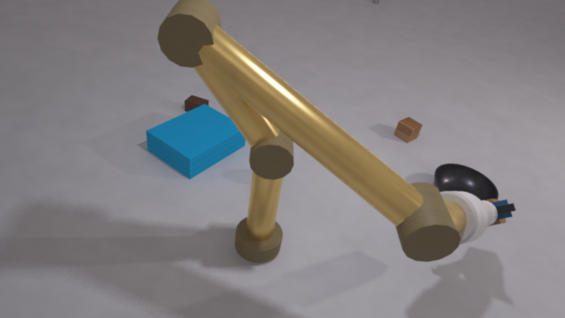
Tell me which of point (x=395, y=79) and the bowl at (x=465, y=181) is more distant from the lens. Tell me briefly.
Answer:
Point (x=395, y=79) is farther.
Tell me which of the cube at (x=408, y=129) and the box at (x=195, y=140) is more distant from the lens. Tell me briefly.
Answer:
The cube is farther.
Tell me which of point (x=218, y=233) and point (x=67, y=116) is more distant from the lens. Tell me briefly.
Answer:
Point (x=67, y=116) is farther.
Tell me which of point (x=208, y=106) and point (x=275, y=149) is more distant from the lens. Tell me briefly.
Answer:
Point (x=208, y=106) is farther.
